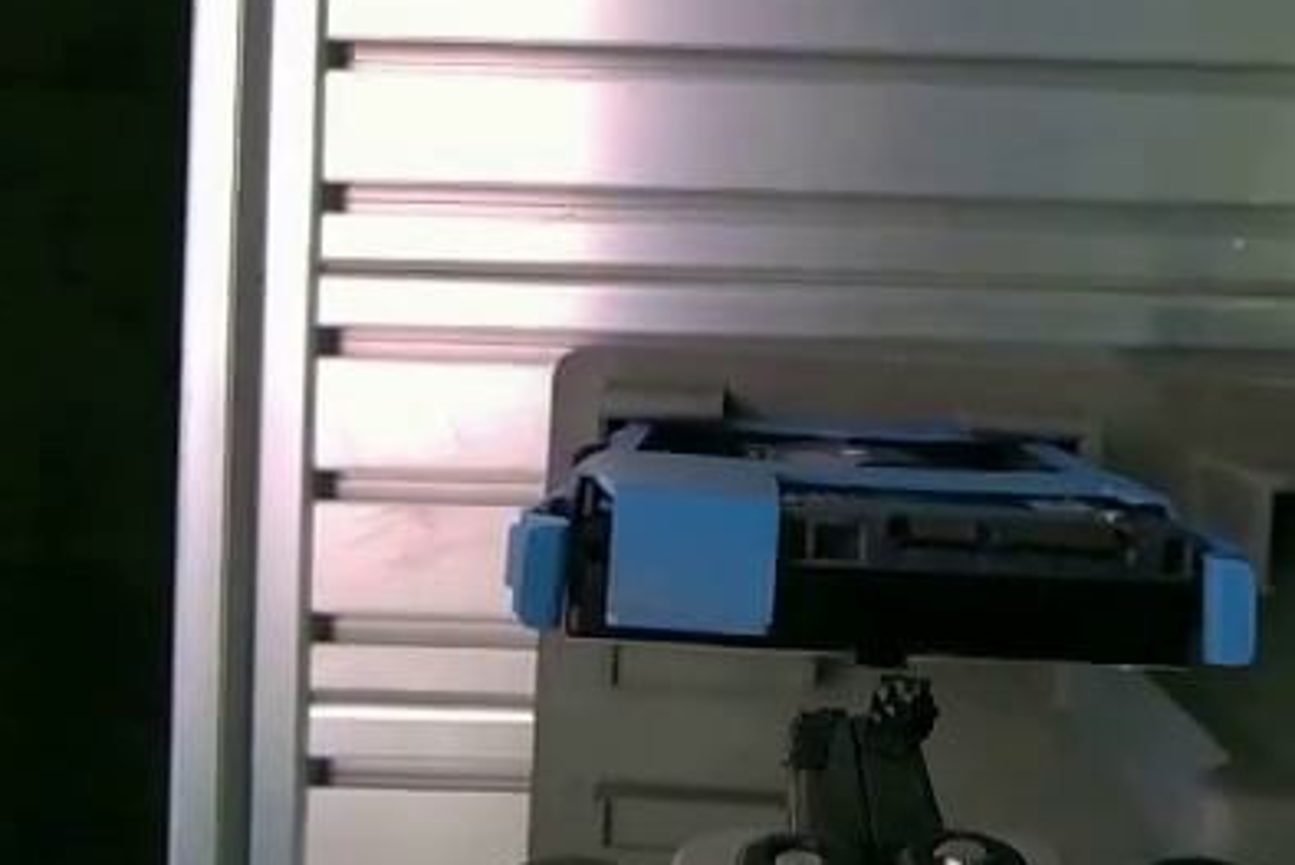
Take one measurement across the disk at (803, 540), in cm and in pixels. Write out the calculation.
True size ~ 11.2 cm
Edge pixels: (518, 525), (1250, 565)
Size in pixels = sqrt((1250 - 518)**2 + (565 - 525)**2) = 733 px
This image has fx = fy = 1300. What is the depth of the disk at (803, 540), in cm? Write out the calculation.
Distance = focal length * true size / size in pixels = 1300 * 11.2 / 733 = 19.9 cm
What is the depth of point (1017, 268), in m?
0.361
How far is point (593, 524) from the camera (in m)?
0.203
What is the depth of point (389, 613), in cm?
35.7
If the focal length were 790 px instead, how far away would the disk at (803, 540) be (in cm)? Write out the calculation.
Distance = focal length * true size / size in pixels = 790 * 11.2 / 733 = 12.1 cm
